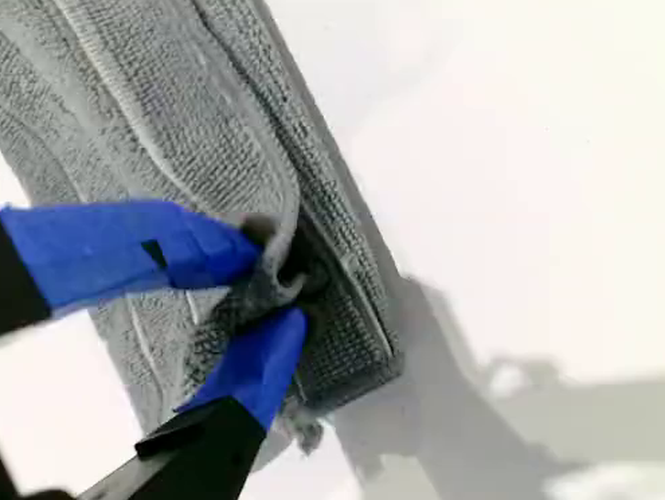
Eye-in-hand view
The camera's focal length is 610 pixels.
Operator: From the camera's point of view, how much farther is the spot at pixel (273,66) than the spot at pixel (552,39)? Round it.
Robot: Roughly 0.03 metres farther from the camera.
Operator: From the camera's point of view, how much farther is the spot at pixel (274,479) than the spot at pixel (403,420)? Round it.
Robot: Roughly 0.03 metres farther from the camera.
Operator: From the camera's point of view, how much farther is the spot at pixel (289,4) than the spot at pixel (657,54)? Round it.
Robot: Roughly 0.04 metres farther from the camera.
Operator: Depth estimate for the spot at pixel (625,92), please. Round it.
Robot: Maybe 0.12 metres.
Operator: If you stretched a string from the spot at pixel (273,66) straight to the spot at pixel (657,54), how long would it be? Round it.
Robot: Approximately 0.08 metres.
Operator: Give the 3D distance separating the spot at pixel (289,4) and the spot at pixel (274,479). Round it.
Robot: Straight line: 0.14 metres.
